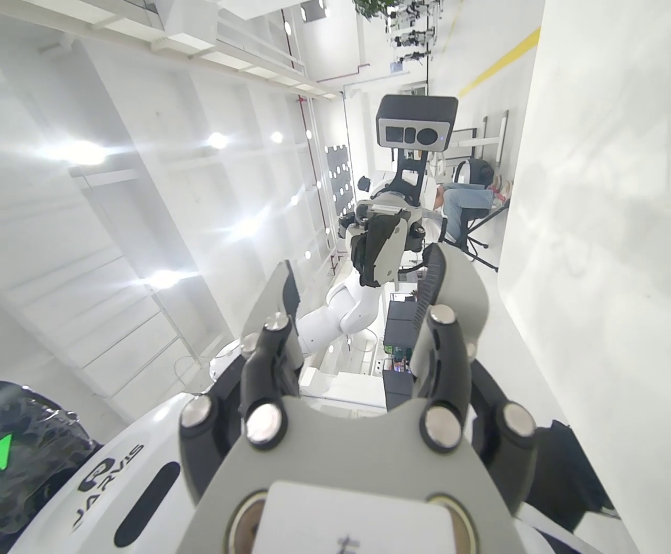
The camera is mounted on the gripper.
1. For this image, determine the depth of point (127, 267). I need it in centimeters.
360.1 cm.
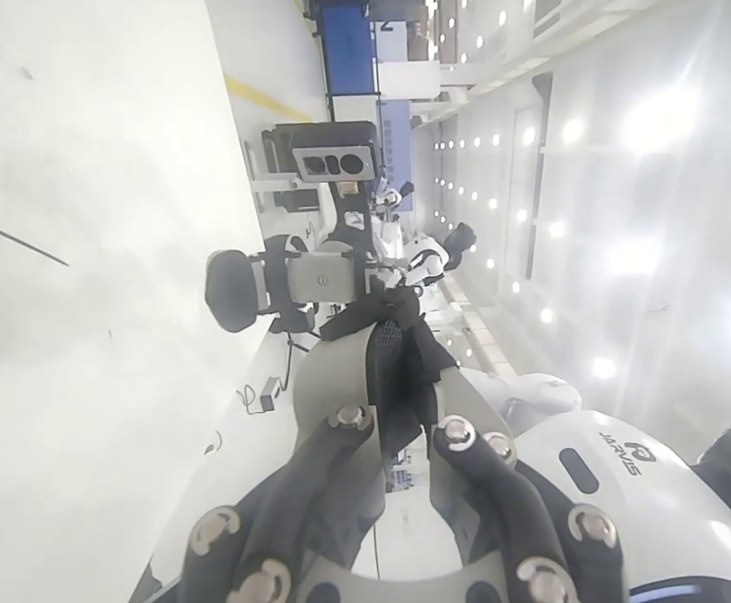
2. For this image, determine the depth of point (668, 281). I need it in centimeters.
380.9 cm.
